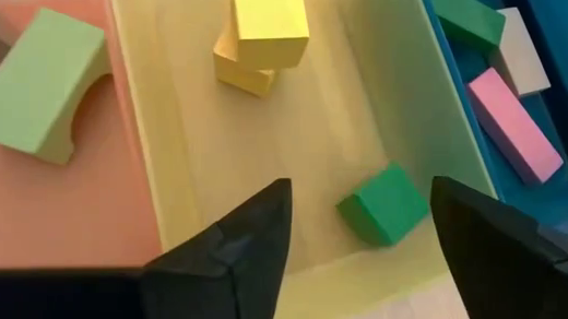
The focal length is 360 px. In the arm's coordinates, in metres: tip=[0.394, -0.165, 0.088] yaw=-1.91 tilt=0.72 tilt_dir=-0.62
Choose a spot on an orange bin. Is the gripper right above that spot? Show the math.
Orange bin: pixel (43, 216)
Spot straight below the gripper: (307, 225)
Offset right in the image ≈ -0.123 m
Offset up in the image ≈ 0.000 m
Image right, in the arm's axes = (cos(yaw), sin(yaw)) = (cos(-1.91), sin(-1.91)) = (-0.333, -0.943)
Image up, in the arm's axes = (-sin(yaw), cos(yaw)) = (0.943, -0.333)
Move = offset right · image right + offset up · image up = -0.123 · (-0.333, -0.943) + 0.000 · (0.943, -0.333) = (0.041, 0.116) m
Target = tip + move = (0.394, -0.165) + (0.041, 0.116) = (0.435, -0.049) m
Length of the move = √(0.041² + 0.116²) = 0.123 m
Lined up (within 0.02 m)? 0.123 ≥ 0.02, so no
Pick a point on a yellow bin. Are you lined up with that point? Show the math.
Yellow bin: pixel (185, 184)
Spot straight below the gripper: (307, 225)
Offset right in the image ≈ -0.063 m
Offset up in the image ≈ 0.018 m
Image right, in the arm's axes = (cos(yaw), sin(yaw)) = (cos(-1.91), sin(-1.91)) = (-0.333, -0.943)
Image up, in the arm's axes = (-sin(yaw), cos(yaw)) = (0.943, -0.333)
Move = offset right · image right + offset up · image up = -0.063 · (-0.333, -0.943) + 0.018 · (0.943, -0.333) = (0.038, 0.053) m
Target = tip + move = (0.394, -0.165) + (0.038, 0.053) = (0.432, -0.112) m
Length of the move = √(0.038² + 0.053²) = 0.065 m
Lined up (within 0.02 m)? 0.065 ≥ 0.02, so no
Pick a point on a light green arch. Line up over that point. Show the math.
Light green arch: pixel (43, 79)
Spot straight below the gripper: (307, 225)
Offset right in the image ≈ -0.120 m
Offset up in the image ≈ 0.053 m
Image right, in the arm's axes = (cos(yaw), sin(yaw)) = (cos(-1.91), sin(-1.91)) = (-0.333, -0.943)
Image up, in the arm's axes = (-sin(yaw), cos(yaw)) = (0.943, -0.333)
Move = offset right · image right + offset up · image up = -0.120 · (-0.333, -0.943) + 0.053 · (0.943, -0.333) = (0.090, 0.096) m
Target = tip + move = (0.394, -0.165) + (0.090, 0.096) = (0.484, -0.069) m
Length of the move = √(0.090² + 0.096²) = 0.132 m
Lined up already (within 0.02 m)? 0.132 ≥ 0.02, so no
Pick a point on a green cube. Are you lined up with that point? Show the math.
Green cube: pixel (383, 202)
Spot straight below the gripper: (307, 225)
Offset right in the image ≈ 0.032 m
Offset up in the image ≈ 0.009 m
Image right, in the arm's axes = (cos(yaw), sin(yaw)) = (cos(-1.91), sin(-1.91)) = (-0.333, -0.943)
Image up, in the arm's axes = (-sin(yaw), cos(yaw)) = (0.943, -0.333)
Move = offset right · image right + offset up · image up = 0.032 · (-0.333, -0.943) + 0.009 · (0.943, -0.333) = (-0.002, -0.033) m
Target = tip + move = (0.394, -0.165) + (-0.002, -0.033) = (0.392, -0.198) m
Length of the move = √((-0.002)² + (-0.033)²) = 0.033 m
Lined up (within 0.02 m)? 0.033 ≥ 0.02, so no
